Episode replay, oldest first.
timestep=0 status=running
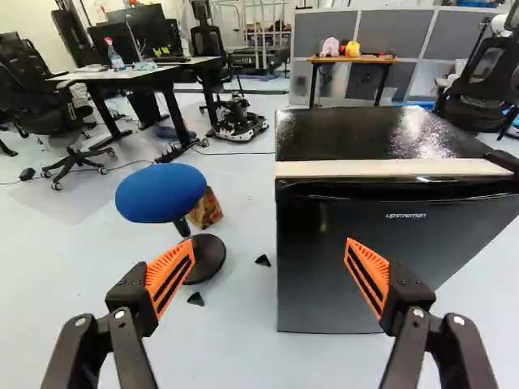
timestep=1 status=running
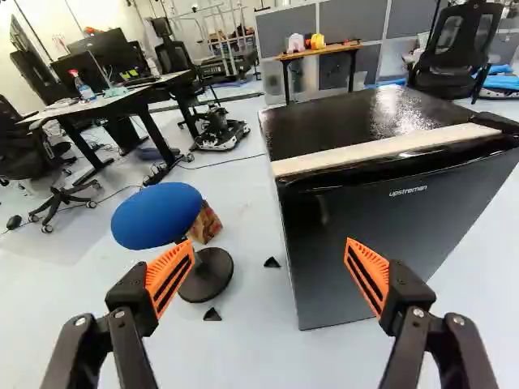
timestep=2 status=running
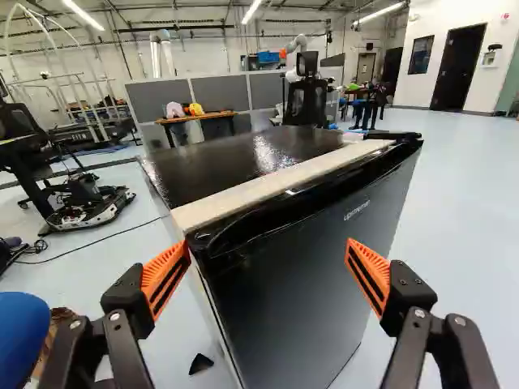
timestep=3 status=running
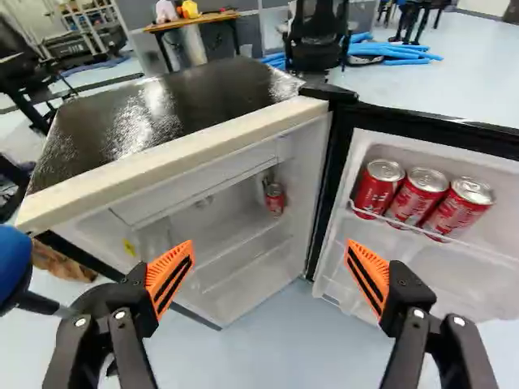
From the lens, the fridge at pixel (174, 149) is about 0.8 feet away.
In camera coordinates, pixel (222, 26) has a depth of 7.5 feet.
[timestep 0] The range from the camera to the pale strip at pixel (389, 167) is 1.2 feet.
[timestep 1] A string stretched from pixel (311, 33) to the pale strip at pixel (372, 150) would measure 9.7 feet.
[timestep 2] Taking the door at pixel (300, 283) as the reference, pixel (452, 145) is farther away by 8.8 feet.
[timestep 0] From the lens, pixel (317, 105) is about 10.1 feet away.
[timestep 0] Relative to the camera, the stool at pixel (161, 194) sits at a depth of 2.1 feet.
